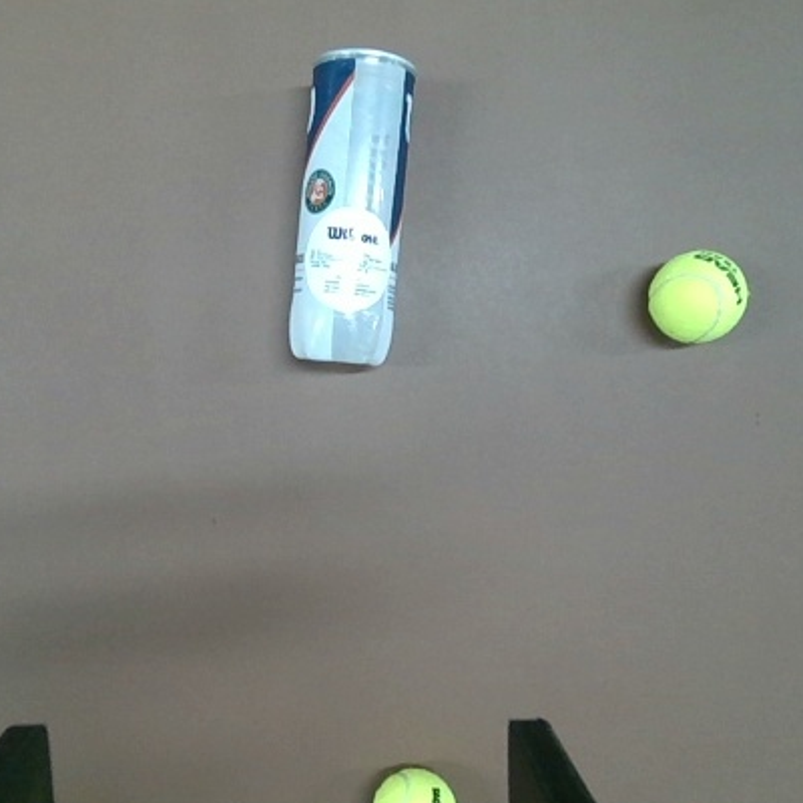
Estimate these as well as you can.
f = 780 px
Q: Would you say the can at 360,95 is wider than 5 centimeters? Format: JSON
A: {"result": true}
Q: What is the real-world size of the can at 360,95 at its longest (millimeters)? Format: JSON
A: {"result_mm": 212}
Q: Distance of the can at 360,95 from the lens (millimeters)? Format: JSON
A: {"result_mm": 522}
